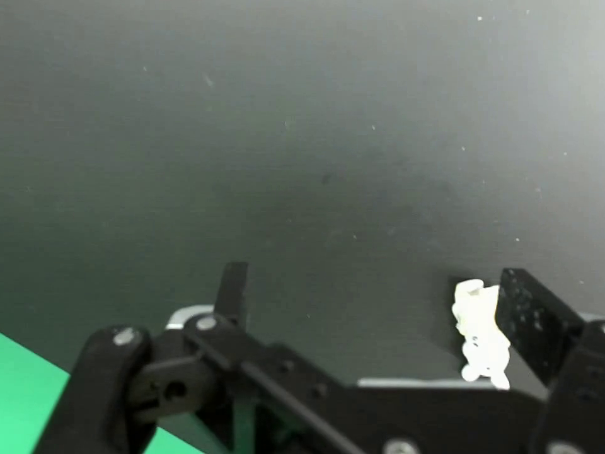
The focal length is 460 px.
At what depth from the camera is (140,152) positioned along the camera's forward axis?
1.270ft

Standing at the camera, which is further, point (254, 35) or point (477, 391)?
point (254, 35)

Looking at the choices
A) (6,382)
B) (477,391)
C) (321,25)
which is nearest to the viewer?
(477,391)

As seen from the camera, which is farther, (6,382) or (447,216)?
(6,382)

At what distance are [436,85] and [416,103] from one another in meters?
0.018

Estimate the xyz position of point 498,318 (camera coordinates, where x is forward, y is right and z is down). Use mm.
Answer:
(160, 67, 31)

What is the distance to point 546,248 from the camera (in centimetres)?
35.2

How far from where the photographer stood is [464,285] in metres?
0.360

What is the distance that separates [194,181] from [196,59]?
97 millimetres

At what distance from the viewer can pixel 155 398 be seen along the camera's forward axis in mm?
111

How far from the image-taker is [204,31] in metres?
0.342

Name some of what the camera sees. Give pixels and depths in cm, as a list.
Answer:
- toy (481, 335): 36.3 cm
- table (261, 145): 36.5 cm

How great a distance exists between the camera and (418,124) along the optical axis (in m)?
0.337

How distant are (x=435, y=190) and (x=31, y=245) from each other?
1.245 feet

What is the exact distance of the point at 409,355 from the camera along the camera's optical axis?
0.409 metres

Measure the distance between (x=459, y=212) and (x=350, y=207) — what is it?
0.272 feet

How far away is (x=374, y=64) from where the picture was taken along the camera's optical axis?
12.94 inches

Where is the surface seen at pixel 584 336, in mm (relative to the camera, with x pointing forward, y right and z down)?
(116, 70, 27)
